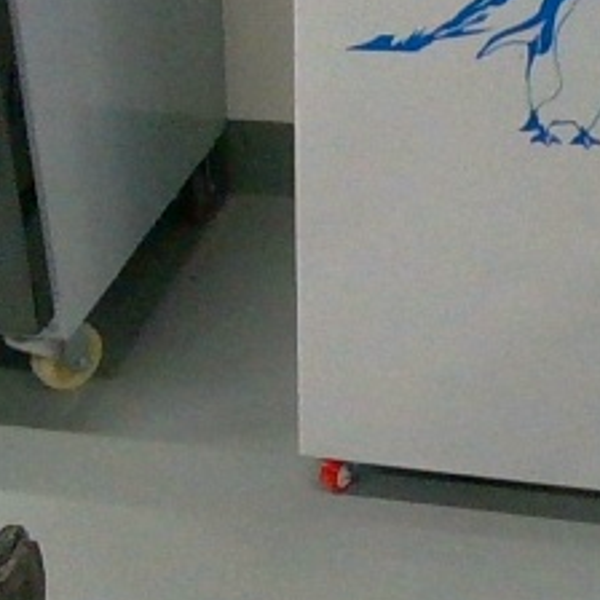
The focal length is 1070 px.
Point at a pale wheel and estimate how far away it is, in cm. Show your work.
Location: (68, 357)
Opposite edges: (40, 379), (103, 343)
Size in pixels = sqrt((103 - 40)^2 + (379 - 343)^2) = 73 px
Real size ≈ 6.7 cm
Distance from the camera = focal length * real size / size in pixels = 1070 * 6.7 / 73 = 98.2 cm
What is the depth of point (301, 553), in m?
0.860
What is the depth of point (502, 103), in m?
0.700
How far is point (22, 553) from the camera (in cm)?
9.6
